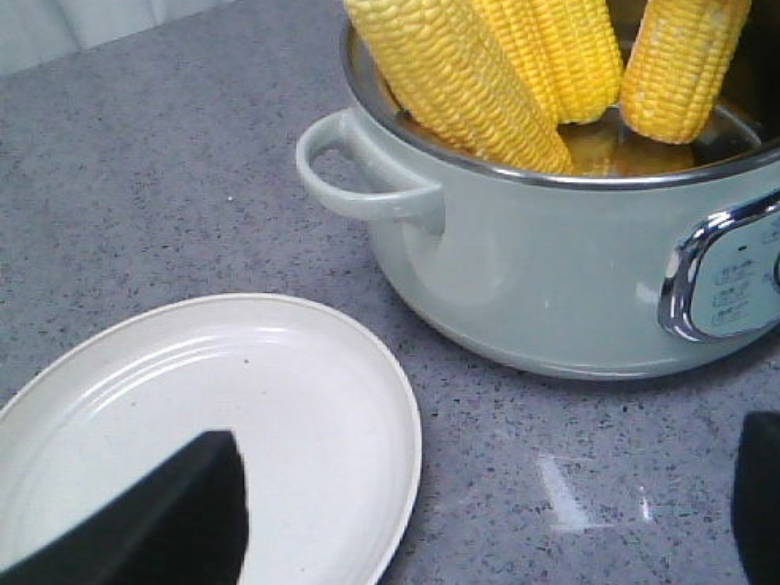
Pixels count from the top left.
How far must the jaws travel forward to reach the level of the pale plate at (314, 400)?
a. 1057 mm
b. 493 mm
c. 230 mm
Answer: c
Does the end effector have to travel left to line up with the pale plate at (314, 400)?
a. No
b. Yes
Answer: b
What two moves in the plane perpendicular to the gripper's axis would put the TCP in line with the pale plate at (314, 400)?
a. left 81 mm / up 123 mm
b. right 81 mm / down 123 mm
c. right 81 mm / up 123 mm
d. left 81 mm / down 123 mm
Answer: d
